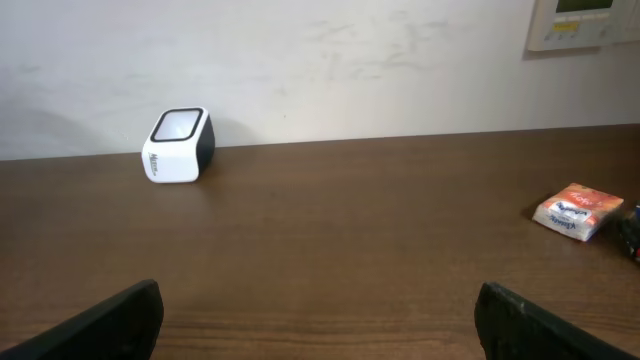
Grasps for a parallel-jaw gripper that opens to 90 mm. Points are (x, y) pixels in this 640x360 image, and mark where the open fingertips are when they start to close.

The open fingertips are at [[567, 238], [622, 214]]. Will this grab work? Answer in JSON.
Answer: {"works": true}

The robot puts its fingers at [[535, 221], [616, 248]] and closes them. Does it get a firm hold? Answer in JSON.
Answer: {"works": false, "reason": "finger_hits_object"}

